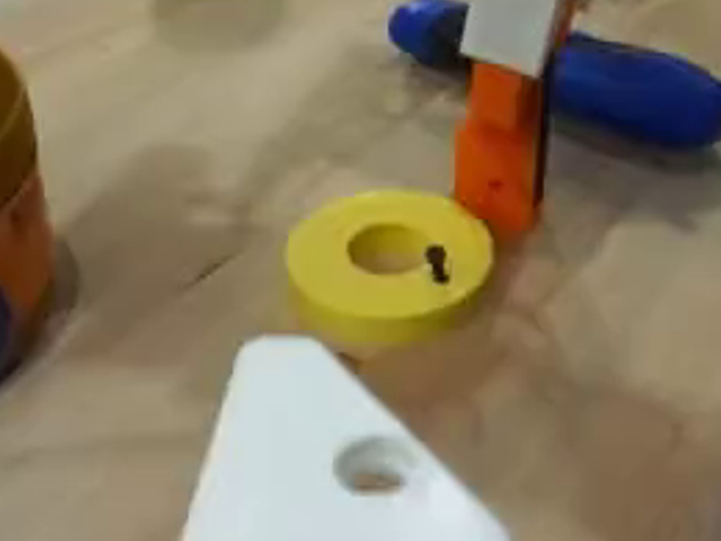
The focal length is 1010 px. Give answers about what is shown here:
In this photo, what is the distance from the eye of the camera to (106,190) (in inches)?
19.98

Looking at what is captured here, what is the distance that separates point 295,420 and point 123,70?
1.704 ft

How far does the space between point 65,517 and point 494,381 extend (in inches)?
6.20

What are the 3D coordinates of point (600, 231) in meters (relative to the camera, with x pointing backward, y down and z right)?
(-0.462, -0.018, 0.112)

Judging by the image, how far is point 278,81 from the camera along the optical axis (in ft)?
1.926

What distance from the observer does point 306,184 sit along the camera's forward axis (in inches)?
19.86

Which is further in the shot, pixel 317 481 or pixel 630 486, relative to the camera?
pixel 630 486

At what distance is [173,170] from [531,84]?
19.7 centimetres

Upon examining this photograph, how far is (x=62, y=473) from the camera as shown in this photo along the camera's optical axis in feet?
1.221

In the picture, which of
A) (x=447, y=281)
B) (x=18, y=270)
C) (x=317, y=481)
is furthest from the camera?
(x=447, y=281)

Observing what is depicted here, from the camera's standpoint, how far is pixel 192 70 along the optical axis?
60.2cm

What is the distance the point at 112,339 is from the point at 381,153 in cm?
17.2

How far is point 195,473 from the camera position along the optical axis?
36.7cm

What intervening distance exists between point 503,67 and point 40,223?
18.5 centimetres

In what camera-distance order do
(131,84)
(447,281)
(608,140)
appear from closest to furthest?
(447,281)
(608,140)
(131,84)

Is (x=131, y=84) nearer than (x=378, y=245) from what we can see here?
No

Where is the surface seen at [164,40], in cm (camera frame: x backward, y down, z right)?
(-63.2, -14.1, -11.7)

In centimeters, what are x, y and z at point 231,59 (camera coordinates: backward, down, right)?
(-61.0, -12.5, -7.5)

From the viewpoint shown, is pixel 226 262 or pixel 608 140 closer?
pixel 226 262

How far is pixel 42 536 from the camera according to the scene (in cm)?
35.2

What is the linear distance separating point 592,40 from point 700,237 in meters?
0.133

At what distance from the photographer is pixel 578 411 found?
14.86 inches

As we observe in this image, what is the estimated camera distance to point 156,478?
0.367 metres
